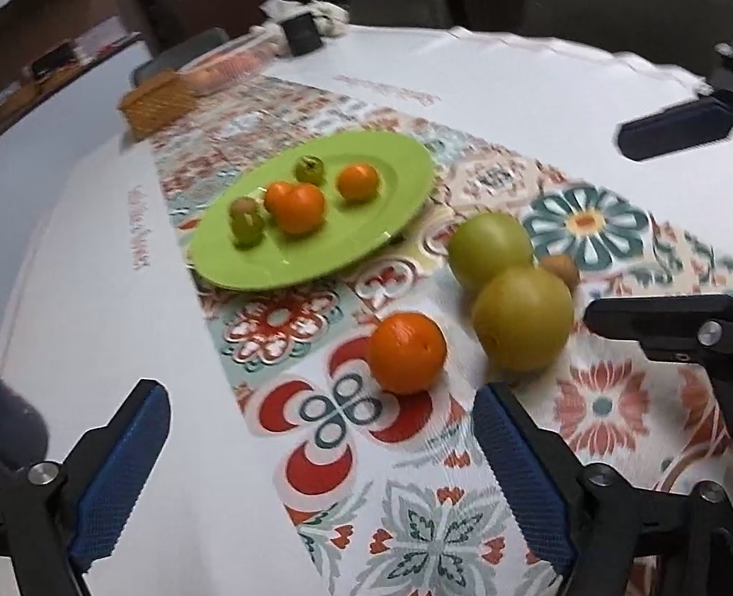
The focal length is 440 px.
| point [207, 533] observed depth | 190 mm |
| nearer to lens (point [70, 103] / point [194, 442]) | point [194, 442] |
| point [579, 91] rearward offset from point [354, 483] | 204 mm |
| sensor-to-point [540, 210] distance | 287 mm |
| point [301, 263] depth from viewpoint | 307 mm |
